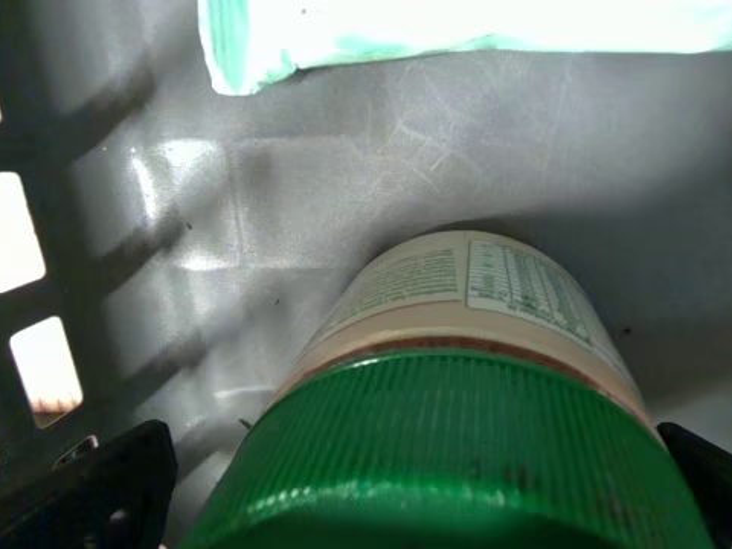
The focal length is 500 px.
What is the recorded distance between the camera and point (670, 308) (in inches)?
4.41

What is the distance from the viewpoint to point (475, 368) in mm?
64

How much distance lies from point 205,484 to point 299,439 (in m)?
0.113

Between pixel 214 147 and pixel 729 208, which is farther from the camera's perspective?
pixel 214 147

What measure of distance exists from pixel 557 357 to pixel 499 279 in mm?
22

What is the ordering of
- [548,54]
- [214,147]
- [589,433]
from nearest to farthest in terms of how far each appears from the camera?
[589,433]
[548,54]
[214,147]

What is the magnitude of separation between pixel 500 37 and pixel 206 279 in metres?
0.093

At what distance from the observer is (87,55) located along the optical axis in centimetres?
11.8

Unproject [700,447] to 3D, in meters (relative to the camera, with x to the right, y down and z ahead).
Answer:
(0.055, 0.028, 0.076)

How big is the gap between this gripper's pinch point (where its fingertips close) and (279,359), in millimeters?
55

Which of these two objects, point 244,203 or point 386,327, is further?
point 244,203

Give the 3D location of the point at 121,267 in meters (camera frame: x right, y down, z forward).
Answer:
(-0.064, -0.002, 0.134)

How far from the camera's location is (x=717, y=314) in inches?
4.32

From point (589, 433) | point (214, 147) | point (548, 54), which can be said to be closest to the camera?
point (589, 433)

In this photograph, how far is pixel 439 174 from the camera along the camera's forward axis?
4.47 inches

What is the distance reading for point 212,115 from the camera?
0.120 m

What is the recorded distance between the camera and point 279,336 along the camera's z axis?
0.137m

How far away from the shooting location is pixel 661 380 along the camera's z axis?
0.118 meters

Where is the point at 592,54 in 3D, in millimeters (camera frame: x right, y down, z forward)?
(47, -45, 98)

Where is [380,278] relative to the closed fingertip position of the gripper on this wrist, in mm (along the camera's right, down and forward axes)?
(-3, -33, 7)

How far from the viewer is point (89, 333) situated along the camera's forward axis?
0.133 m

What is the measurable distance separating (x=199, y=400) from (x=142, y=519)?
57 mm

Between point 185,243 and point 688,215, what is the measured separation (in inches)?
4.80

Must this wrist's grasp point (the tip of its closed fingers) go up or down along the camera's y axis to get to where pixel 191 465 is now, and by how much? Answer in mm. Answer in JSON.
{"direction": "down", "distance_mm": 25}

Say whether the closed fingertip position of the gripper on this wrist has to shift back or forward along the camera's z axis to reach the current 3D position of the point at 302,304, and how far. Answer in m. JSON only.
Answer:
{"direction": "forward", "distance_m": 0.038}
